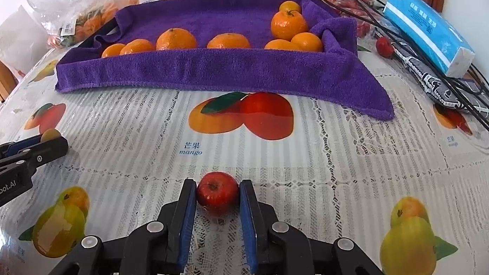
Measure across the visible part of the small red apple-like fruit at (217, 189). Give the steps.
Physical span: about 2.4 cm
Edges: (217, 171), (217, 216)
Apparent span = 216 - 171 = 45 px
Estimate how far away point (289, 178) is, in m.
0.13
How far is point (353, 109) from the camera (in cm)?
15.9
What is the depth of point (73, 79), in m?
0.21
